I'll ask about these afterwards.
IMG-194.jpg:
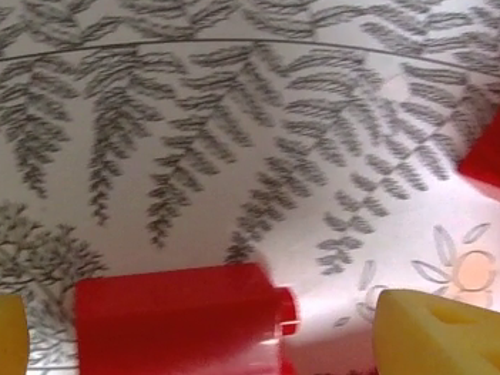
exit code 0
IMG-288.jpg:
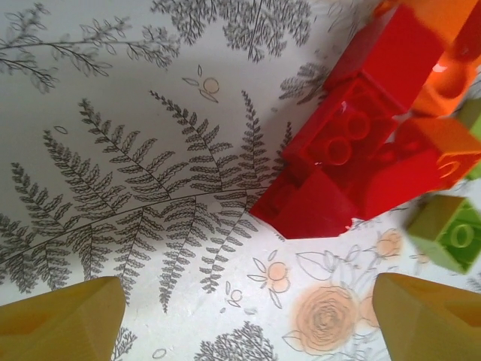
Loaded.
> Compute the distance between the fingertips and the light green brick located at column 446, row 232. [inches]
5.1
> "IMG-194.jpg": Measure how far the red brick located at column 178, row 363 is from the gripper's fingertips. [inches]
0.6
